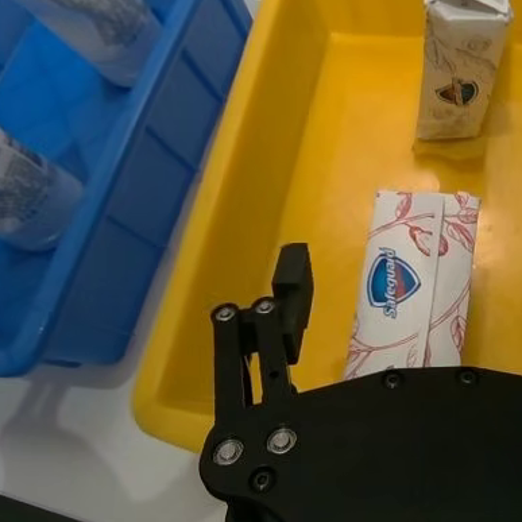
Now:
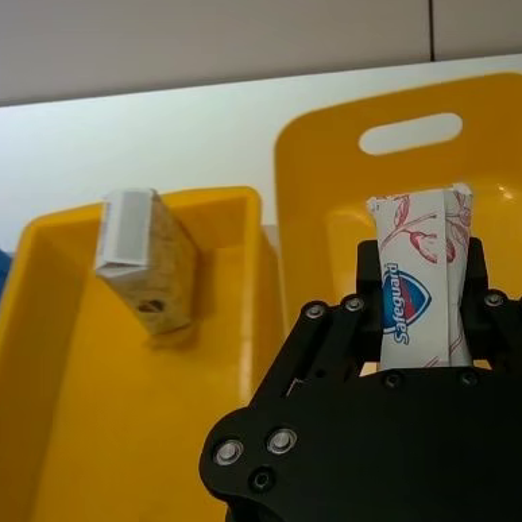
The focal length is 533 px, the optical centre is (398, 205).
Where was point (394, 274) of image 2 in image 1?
moved
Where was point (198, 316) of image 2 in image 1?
[486, 131]
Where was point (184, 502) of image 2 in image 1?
hidden
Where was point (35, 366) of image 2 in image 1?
[276, 142]
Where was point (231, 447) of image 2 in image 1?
on the gripper
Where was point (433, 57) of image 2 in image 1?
out of view
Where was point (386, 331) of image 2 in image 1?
moved
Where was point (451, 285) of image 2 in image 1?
moved
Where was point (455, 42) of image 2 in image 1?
out of view
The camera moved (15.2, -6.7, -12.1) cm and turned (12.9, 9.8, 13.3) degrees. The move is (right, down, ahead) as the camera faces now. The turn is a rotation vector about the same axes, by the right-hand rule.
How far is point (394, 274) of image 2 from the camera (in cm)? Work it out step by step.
Match in image 1: it moved, so can't triangulate
Estimated depth ≈ 15.8 cm
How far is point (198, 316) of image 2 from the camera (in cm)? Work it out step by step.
Match in image 1: (486, 131)
Lens distortion: small
Without the rotation = (486, 131) rotated by (-12.9, -9.8, -13.3) degrees = (389, 244)
Disparity in x = 389 − 198 = 191 px
Pixels from centre = 389 − 398 = -9 px
Depth = (focal length × move right − pixels from centre × move ahead) / disparity = (533 × 15.2 − (-9) × (-12.1)) / 191 = (8101.6 − 108.9) / 191 = 7992.7 / 191 = 41.8 cm
